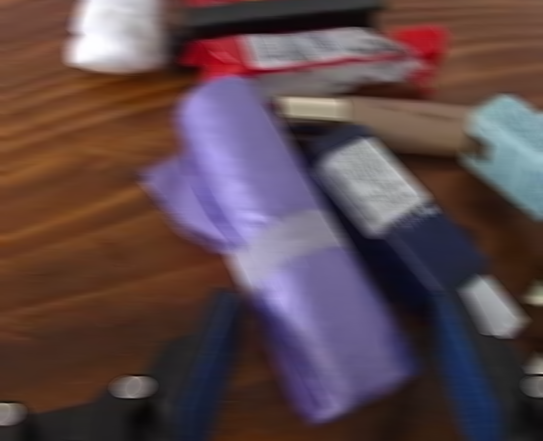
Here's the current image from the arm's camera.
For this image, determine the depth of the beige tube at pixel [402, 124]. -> ~16.6cm
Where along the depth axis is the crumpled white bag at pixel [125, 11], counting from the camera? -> ~17.0cm
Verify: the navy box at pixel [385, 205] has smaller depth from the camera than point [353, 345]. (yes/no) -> no
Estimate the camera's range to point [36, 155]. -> ~16.5cm
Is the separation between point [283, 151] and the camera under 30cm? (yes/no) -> yes
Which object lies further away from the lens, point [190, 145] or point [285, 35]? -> point [285, 35]
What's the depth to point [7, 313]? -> ~13.1cm
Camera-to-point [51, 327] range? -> ~13.0cm
